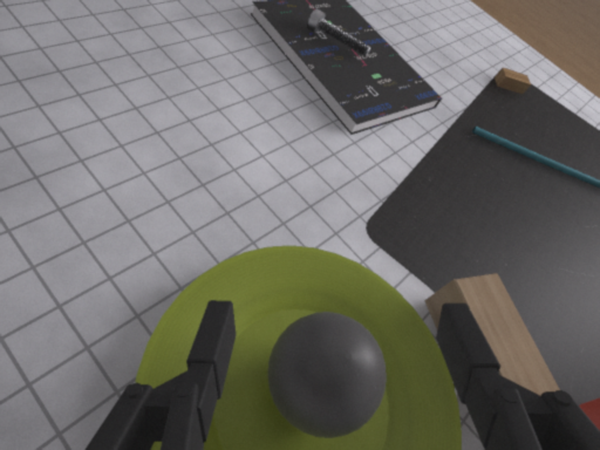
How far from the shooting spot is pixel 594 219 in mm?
379

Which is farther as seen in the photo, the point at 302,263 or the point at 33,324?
the point at 302,263

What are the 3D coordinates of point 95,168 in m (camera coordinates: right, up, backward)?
(-0.130, 0.036, -0.256)

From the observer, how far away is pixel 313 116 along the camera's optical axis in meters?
0.344

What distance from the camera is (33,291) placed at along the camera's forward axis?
0.206 meters

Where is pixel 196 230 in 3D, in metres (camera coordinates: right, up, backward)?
(-0.065, -0.003, -0.252)

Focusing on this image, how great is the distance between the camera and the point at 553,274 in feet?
1.059

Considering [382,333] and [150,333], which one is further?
[382,333]

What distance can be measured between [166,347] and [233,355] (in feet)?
0.117

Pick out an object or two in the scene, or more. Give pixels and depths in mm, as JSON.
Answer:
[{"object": "ball", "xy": [326, 374], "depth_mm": 167}, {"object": "bolt", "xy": [331, 31], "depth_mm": 380}, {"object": "plate", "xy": [267, 311], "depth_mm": 232}, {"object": "block", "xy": [512, 80], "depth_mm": 458}, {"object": "book", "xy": [342, 68], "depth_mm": 372}]

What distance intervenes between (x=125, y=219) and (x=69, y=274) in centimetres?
4.4

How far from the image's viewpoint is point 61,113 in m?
0.271

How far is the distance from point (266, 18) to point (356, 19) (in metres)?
0.107

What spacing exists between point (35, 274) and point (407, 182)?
0.266 m

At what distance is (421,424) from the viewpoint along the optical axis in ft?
0.707

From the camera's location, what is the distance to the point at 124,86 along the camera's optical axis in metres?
0.301

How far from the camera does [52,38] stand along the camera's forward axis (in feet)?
1.003

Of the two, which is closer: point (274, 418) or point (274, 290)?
point (274, 418)
